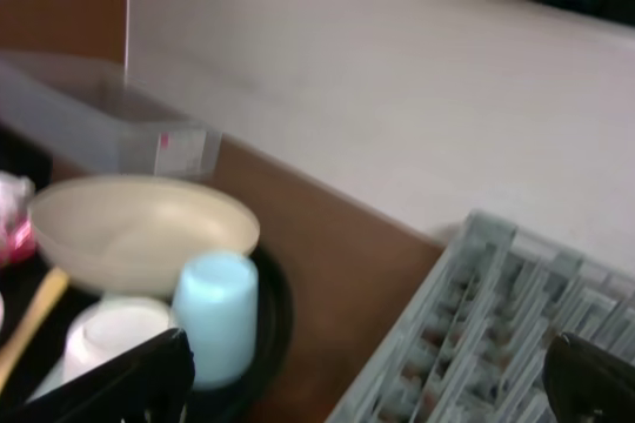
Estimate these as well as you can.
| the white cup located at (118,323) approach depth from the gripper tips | 10 cm |
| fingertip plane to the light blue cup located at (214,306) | 15 cm |
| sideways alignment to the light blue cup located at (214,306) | left 11 cm |
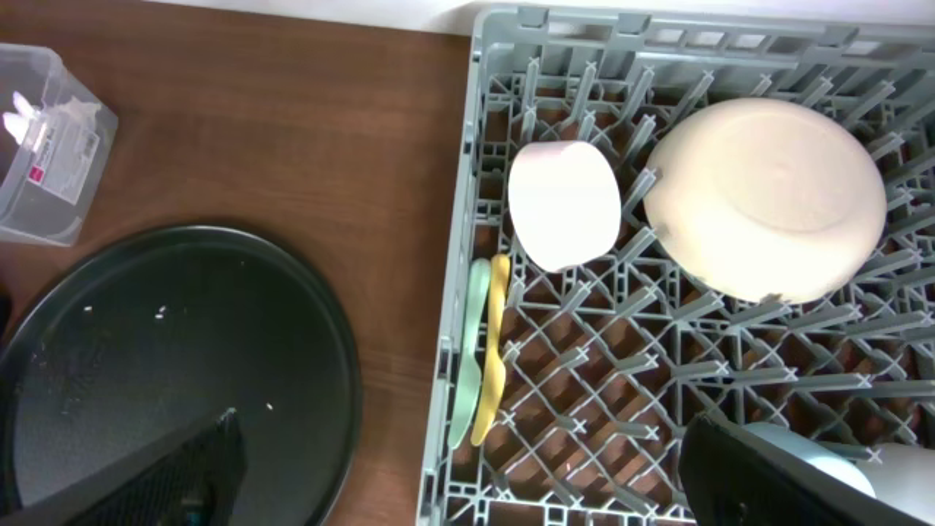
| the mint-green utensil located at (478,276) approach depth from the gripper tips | 33 cm |
